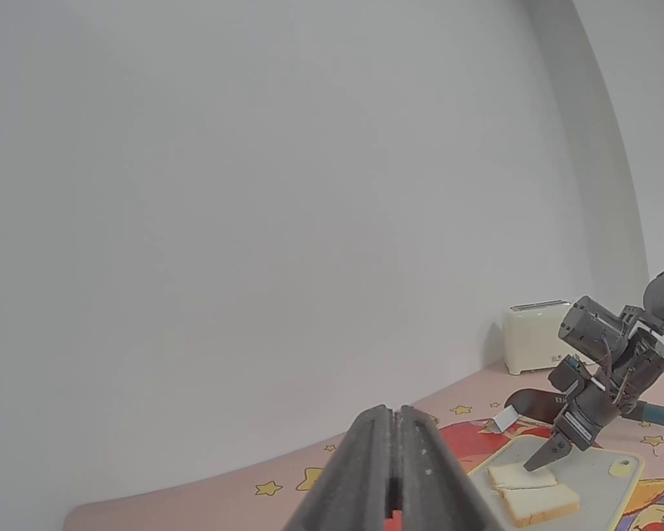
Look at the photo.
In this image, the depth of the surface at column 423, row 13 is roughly 90.0 centimeters.
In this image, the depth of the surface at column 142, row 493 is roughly 41.3 centimeters.
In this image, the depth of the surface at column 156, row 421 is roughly 44.6 centimeters.
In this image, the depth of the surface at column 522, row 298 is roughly 99.0 centimeters.
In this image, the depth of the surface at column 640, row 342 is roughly 28.3 centimeters.
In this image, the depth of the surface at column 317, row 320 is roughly 60.2 centimeters.
